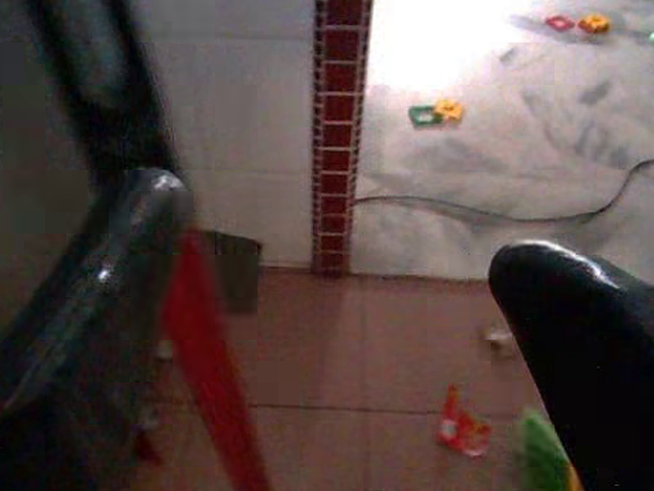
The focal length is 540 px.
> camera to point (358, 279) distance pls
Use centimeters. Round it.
~107 cm.
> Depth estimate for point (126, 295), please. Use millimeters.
~72 mm.
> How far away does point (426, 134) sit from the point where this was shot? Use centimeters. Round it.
~136 cm.
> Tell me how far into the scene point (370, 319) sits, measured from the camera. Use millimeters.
~1013 mm.
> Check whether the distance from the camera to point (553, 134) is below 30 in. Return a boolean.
False
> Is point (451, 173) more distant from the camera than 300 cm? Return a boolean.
False
